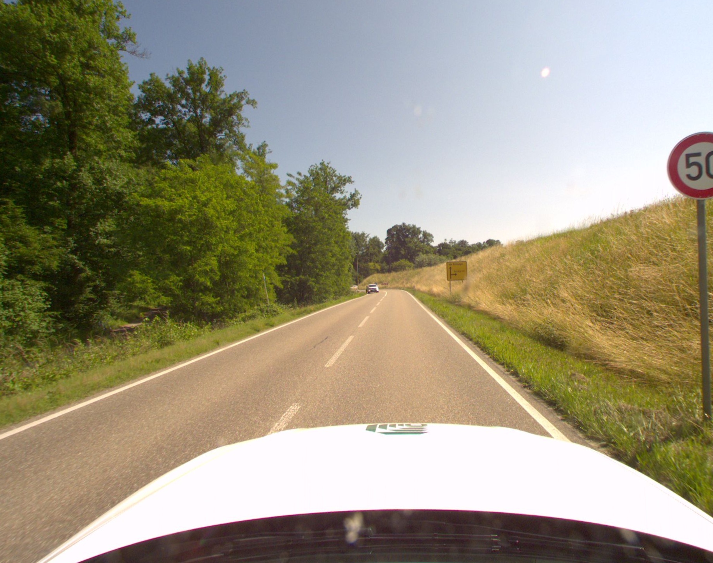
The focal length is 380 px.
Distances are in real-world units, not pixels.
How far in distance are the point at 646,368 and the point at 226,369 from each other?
22.4ft

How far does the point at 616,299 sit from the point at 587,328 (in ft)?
3.97

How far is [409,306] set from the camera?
22073 millimetres

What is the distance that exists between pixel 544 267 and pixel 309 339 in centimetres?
1144

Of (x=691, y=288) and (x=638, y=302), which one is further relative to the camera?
(x=638, y=302)

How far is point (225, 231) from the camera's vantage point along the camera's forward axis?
17887mm

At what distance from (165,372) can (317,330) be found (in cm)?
565

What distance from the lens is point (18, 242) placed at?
21.1 metres

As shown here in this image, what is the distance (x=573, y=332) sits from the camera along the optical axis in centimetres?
799

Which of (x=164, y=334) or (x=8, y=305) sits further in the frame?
(x=8, y=305)

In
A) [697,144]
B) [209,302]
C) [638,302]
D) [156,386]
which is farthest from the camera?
[209,302]

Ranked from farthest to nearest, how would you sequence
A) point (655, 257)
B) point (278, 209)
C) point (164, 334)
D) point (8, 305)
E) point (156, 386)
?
point (278, 209) > point (8, 305) > point (164, 334) > point (655, 257) > point (156, 386)

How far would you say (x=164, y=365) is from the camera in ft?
24.6

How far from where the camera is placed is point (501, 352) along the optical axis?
23.3 feet

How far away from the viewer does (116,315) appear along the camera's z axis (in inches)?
1353

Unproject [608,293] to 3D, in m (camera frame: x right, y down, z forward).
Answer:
(6.28, 0.29, 8.80)

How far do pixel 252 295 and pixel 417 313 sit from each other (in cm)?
1132

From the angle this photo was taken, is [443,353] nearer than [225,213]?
Yes

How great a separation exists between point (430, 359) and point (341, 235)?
36560mm

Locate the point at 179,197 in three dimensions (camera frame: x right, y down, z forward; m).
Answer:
(-7.41, -3.52, 16.82)

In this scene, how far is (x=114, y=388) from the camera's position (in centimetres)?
611

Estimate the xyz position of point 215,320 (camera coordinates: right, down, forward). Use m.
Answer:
(-6.82, 1.89, 19.28)

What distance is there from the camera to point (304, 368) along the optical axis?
676 cm
